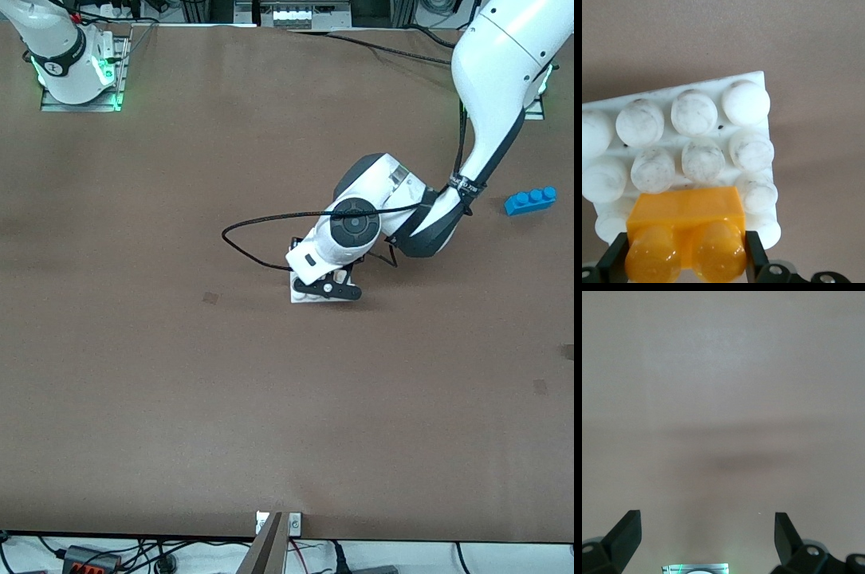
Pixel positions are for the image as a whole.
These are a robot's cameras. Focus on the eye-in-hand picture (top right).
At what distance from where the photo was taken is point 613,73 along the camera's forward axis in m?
0.158

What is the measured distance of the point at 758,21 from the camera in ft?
0.541

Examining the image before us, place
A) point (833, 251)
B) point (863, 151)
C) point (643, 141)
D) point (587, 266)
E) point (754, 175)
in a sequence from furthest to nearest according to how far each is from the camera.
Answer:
point (833, 251), point (863, 151), point (754, 175), point (643, 141), point (587, 266)

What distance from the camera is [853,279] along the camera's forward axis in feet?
0.841

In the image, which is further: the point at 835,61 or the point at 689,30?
the point at 835,61

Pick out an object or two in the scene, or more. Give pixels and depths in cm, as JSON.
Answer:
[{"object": "yellow block", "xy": [686, 214], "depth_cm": 13.9}]

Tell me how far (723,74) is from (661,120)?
0.166 ft

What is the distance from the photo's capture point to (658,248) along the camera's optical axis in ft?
0.399

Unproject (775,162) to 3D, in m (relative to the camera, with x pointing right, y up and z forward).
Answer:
(0.037, -0.015, 0.199)

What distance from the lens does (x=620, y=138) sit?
0.482 feet

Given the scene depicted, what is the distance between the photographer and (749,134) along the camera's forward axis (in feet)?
0.535

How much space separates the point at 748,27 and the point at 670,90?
0.061 meters

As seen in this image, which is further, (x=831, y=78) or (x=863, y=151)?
(x=863, y=151)

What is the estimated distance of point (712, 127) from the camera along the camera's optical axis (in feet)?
0.506

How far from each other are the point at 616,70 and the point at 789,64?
109 mm

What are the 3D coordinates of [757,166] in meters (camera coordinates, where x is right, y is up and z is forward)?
(0.020, -0.015, 0.164)

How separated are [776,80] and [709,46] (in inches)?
1.92

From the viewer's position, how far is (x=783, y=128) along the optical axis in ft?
0.629
